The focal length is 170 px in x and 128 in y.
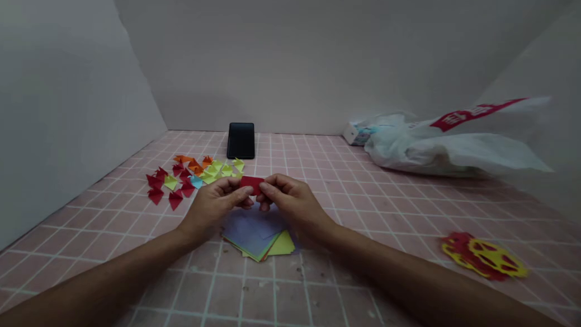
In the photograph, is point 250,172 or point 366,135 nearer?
point 250,172

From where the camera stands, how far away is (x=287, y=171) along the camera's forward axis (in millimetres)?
454

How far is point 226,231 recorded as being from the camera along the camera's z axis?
0.281 meters

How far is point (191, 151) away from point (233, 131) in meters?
0.150

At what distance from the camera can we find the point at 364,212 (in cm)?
38.1

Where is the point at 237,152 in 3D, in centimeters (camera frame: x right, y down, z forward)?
(-14.7, -3.8, 45.9)

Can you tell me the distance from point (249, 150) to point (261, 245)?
30.3cm

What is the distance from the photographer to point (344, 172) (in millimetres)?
483

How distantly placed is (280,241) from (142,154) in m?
0.461

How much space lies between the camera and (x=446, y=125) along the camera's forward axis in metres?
0.507

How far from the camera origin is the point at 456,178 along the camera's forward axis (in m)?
0.530

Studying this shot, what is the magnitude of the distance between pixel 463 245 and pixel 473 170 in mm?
265

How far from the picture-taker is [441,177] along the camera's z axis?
0.527 metres

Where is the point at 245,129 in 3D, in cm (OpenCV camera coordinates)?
(-13.7, -13.7, 50.8)

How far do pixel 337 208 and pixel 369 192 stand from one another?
106mm

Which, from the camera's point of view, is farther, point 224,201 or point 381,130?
point 381,130

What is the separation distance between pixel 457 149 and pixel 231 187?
45.0cm

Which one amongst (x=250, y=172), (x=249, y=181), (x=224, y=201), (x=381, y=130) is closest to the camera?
(x=224, y=201)

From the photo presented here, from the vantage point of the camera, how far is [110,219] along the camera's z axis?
0.815ft

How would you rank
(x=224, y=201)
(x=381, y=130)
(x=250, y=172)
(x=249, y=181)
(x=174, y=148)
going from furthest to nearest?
(x=381, y=130) > (x=174, y=148) > (x=250, y=172) > (x=249, y=181) > (x=224, y=201)

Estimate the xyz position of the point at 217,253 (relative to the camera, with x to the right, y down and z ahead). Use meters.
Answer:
(-0.109, 0.180, 0.250)

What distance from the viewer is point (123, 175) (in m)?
0.331

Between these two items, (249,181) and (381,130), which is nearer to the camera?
(249,181)
